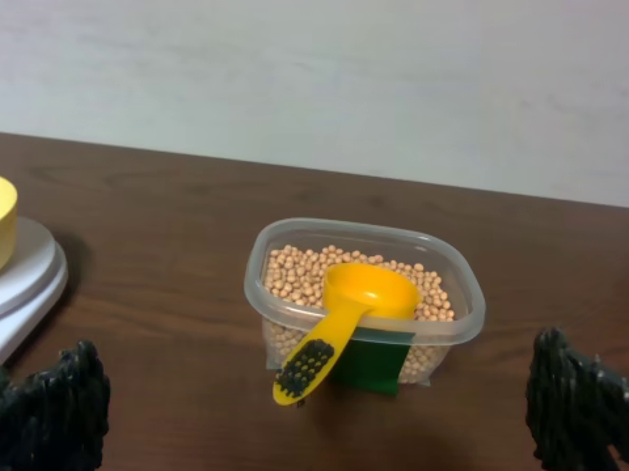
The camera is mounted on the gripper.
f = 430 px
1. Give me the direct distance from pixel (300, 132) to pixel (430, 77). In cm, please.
18.9 cm
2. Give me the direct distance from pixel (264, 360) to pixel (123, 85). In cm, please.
44.4 cm
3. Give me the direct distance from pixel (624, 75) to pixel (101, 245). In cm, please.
68.0 cm
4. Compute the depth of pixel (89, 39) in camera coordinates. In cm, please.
53.4 cm
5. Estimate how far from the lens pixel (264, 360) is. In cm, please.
31.7 cm
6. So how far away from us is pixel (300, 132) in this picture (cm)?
60.2 cm
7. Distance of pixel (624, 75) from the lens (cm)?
56.8 cm
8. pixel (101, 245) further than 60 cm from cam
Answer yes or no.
No
